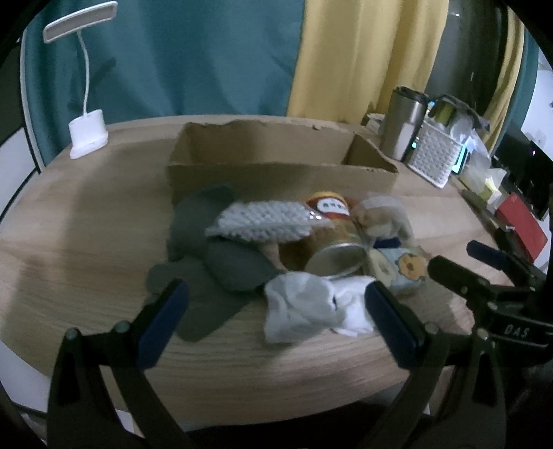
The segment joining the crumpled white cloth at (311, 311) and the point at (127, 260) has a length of 176 millimeters.
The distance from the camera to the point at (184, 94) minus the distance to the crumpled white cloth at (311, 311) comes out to 293 millimeters.
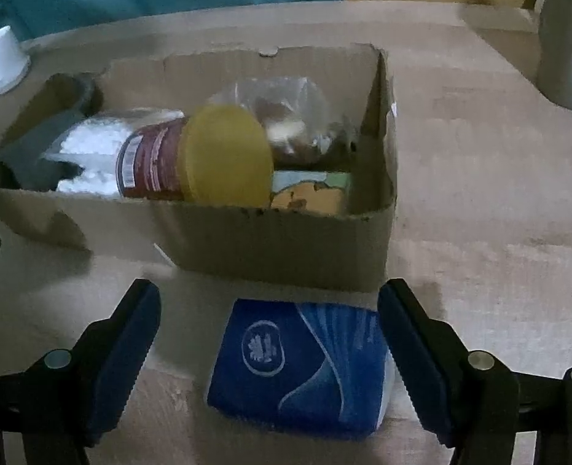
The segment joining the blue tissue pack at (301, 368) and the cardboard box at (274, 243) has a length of 55 millimeters.
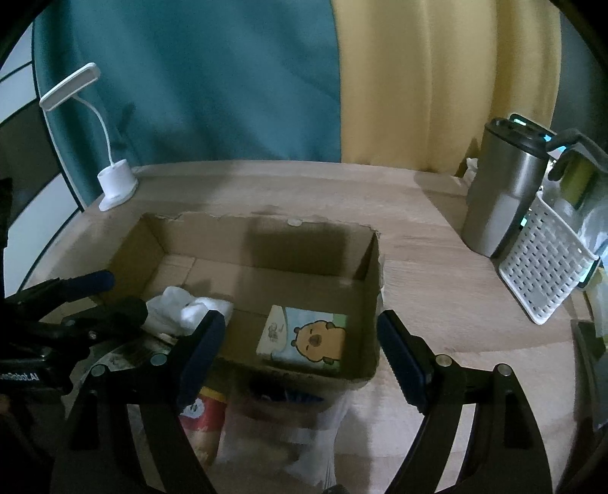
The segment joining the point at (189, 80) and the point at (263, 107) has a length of 167 millimeters.
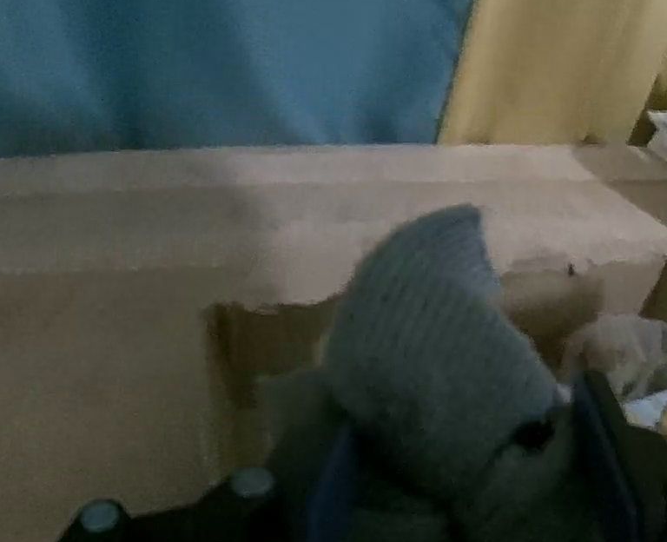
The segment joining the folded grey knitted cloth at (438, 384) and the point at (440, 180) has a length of 371 millimeters.
